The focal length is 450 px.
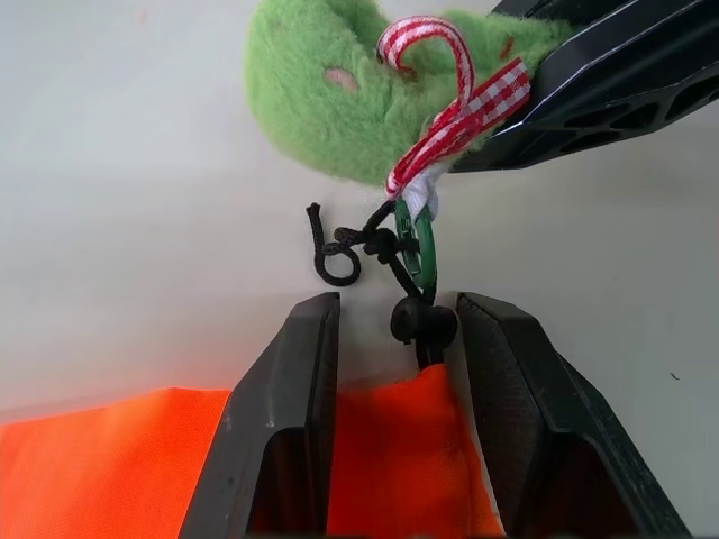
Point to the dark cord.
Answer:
(383,245)

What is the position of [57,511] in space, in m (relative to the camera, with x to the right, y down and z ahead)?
(-0.053, 0.043, 0.077)

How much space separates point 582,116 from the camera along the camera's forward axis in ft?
0.255

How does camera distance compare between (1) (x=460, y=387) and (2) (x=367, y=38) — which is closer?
(2) (x=367, y=38)

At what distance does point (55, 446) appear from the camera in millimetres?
83

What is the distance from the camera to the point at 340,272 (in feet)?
0.357

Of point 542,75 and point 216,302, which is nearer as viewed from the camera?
point 542,75

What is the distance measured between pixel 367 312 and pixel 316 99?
1.91 inches

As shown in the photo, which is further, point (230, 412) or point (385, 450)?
point (385, 450)

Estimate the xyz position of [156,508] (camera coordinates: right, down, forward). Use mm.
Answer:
(-36, 42, 78)

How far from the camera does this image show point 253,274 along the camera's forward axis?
0.107 meters

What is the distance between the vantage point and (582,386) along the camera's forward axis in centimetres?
6.7

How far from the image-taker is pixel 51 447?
8.3 cm

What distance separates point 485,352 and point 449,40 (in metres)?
0.058

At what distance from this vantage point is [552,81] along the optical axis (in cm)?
7.5

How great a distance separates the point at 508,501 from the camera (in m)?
0.072

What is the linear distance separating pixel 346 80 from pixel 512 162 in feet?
0.122

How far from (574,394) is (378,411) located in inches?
1.68
